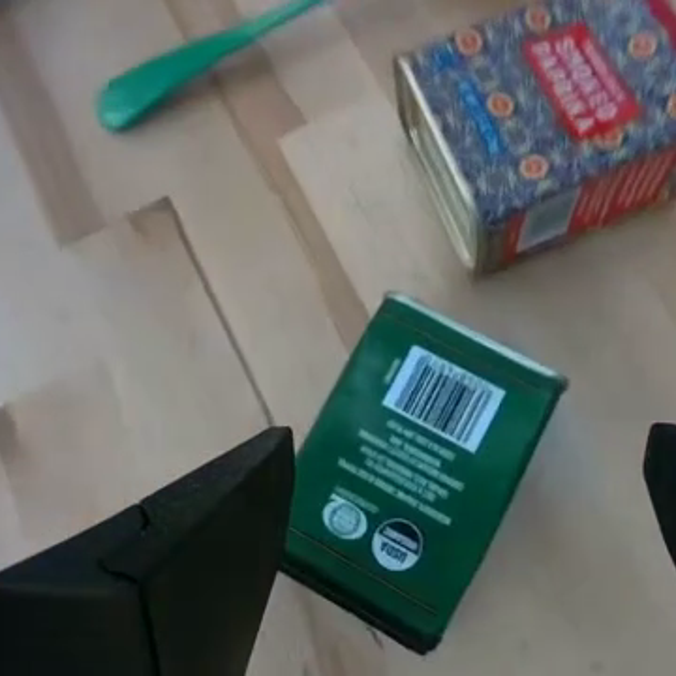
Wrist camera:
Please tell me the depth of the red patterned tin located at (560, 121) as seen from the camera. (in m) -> around 0.174 meters
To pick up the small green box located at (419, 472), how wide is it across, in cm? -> around 5.9 centimeters
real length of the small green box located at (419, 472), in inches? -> around 3.3 inches
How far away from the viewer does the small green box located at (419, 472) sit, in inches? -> around 6.6 inches
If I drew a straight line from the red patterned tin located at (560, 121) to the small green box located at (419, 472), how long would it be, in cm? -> around 10.8 centimeters
